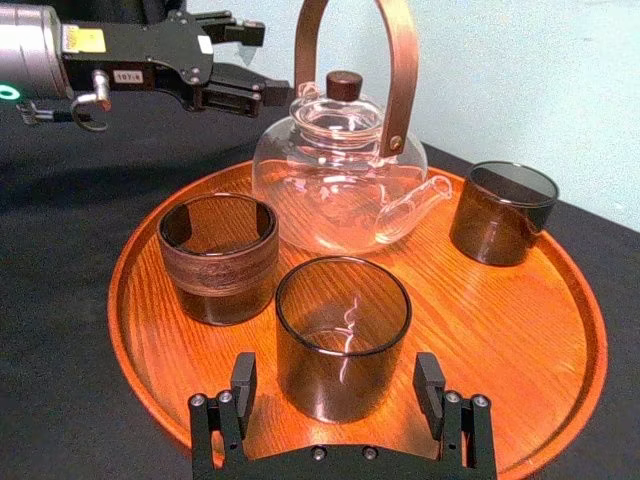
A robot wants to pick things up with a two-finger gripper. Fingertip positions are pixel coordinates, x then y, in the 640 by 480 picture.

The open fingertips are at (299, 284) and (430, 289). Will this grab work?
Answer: No

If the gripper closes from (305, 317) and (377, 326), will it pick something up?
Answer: No

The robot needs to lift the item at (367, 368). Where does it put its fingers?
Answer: [[258, 328], [423, 347]]

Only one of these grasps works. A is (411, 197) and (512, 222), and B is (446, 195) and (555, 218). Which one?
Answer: B

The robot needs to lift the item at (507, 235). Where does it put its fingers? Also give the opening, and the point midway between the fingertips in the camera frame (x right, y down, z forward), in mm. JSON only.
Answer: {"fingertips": [[446, 197], [559, 229]], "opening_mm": 87, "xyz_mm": [141, -26, 311]}

